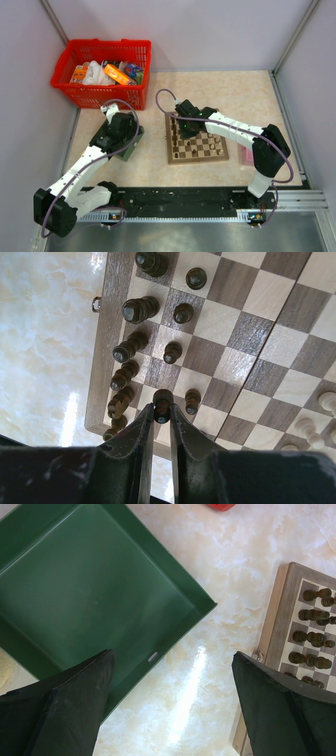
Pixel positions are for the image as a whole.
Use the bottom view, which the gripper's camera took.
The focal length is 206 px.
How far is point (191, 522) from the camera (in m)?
0.280
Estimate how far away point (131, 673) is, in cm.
26.2
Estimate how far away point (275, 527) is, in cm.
30.9
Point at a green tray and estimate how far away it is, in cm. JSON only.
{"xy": [79, 593], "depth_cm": 25.1}
